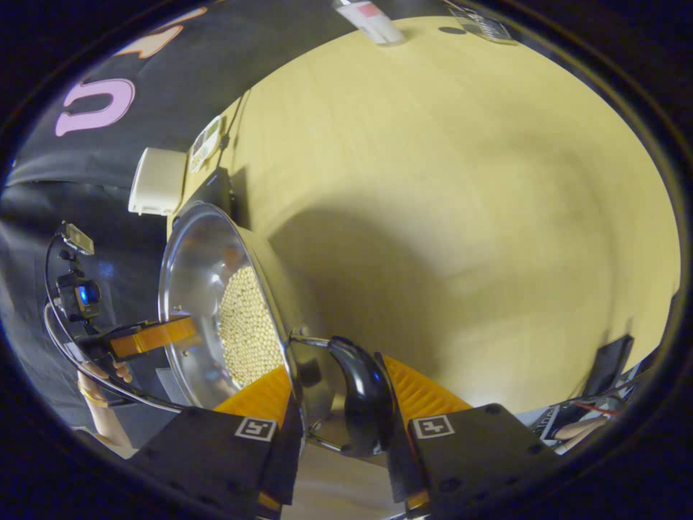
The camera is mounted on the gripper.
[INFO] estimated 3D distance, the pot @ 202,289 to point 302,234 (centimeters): 15.4
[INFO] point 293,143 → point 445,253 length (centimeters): 18.5
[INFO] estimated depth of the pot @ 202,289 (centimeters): 23.6
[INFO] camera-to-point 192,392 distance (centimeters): 19.3
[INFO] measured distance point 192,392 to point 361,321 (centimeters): 24.4
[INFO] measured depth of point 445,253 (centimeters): 13.6
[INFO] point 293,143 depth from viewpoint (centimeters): 20.2
